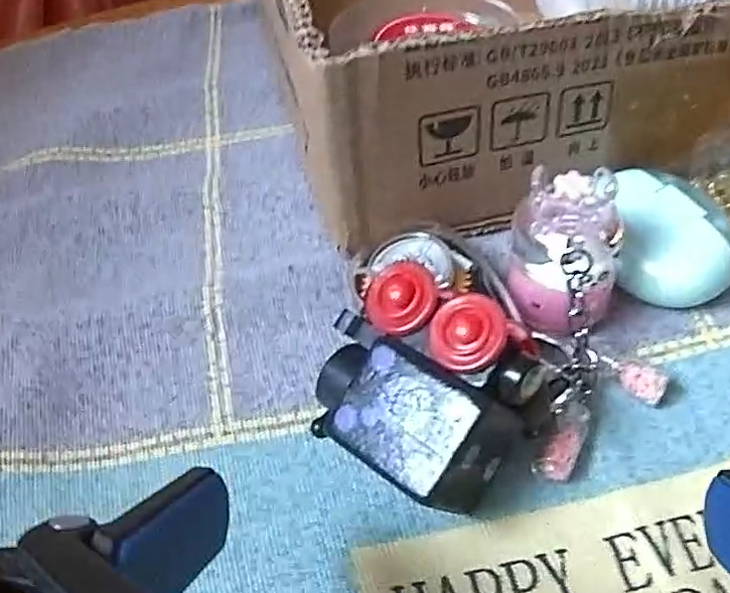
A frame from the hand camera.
How far would I have to move to get from point <358, 98> to point <651, 295> in a straight line? Tell me briefly. Measured in 3D, the distance from point <358, 98> to point <651, 295> is 108 millimeters.
Let me check the distance from point <125, 114> to point <354, 394>. Tell me briefly. Measured point to point, point <125, 114> and point <354, 394> are 211 millimeters apart.
Tell me how far into the scene point <358, 98> sits, measured from the camera. Tell me briefly. The camera is separated from point <358, 98> by 208 millimeters.
Of the two, point <627, 23> and point <125, 114>, which is closest to the camera? Tell me briefly. Of point <627, 23> and point <125, 114>, the camera is closer to point <627, 23>.
Checking: how far is point <651, 295> from my camera right now? Tell me briefly. Point <651, 295> has a depth from the camera of 222 millimeters.
camera-to-point <470, 162> minus camera-to-point <354, 394>? Tell me briefly. Along the optical axis, point <470, 162> is offset behind point <354, 394> by 54 millimeters.
